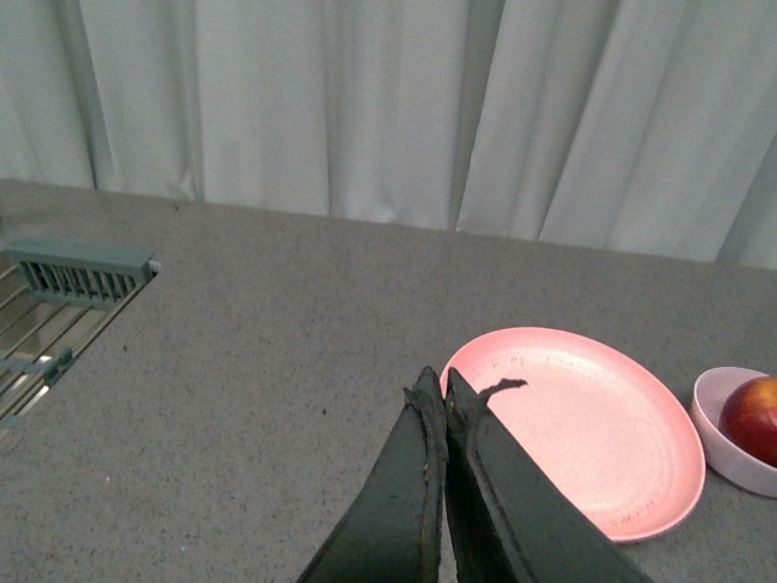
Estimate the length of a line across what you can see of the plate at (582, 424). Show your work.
Actual size ≈ 22.4 cm
Edge pixels: (489, 333), (692, 509)
Size in pixels = sqrt((692 - 489)^2 + (509 - 333)^2) = 269 px
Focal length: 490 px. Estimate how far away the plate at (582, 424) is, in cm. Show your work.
Distance = focal length * actual size / size in pixels = 490 * 22.4 / 269 = 40.8 cm
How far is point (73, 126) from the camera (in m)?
0.751
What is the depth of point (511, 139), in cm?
65.2
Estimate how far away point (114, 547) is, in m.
0.337
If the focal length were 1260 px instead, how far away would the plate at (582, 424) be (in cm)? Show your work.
Distance = focal length * actual size / size in pixels = 1260 * 22.4 / 269 = 104.9 cm
